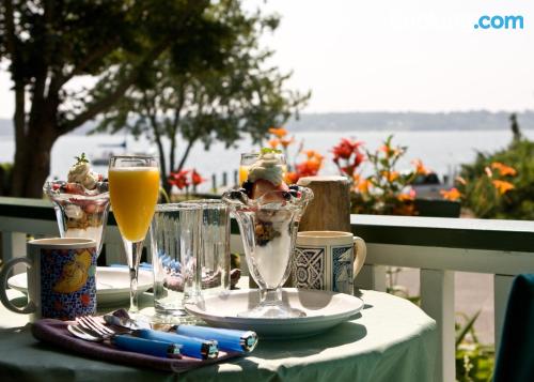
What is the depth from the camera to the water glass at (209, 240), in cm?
146.4
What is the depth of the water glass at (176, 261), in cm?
142.7
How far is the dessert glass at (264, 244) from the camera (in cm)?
137.5
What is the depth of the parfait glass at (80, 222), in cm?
158.6
